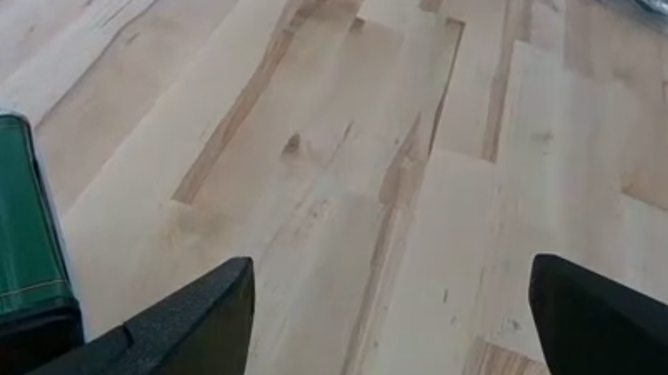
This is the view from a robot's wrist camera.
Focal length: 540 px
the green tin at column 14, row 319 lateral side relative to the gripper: Left.
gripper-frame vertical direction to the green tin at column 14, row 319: Down.
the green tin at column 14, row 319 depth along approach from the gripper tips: 0.7in.
